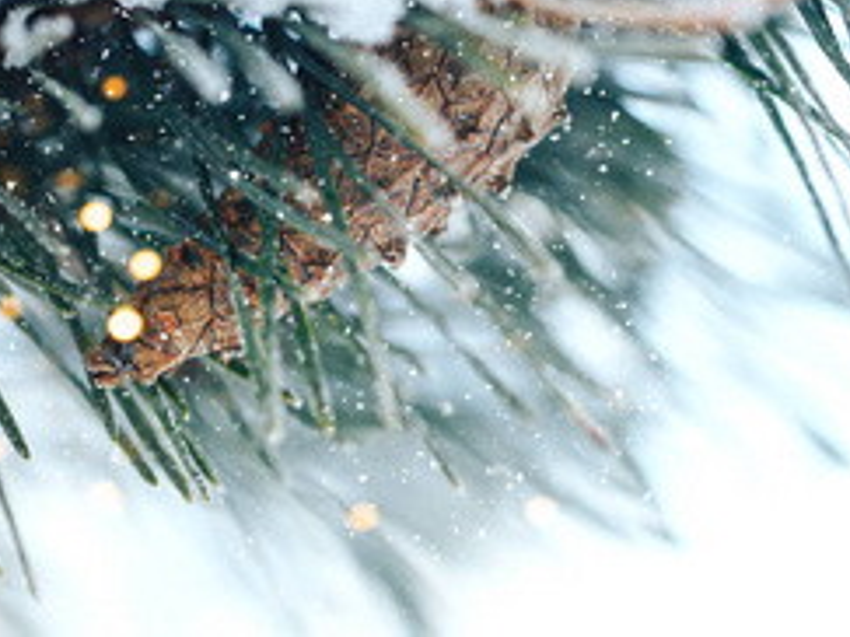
1. What's the camera depth reading for the small pine cone at (369, 222)?
Depth: 20.8 cm.
2. The small pine cone at (369, 222) — real length?
I make the small pine cone at (369, 222) about 6.2 cm.
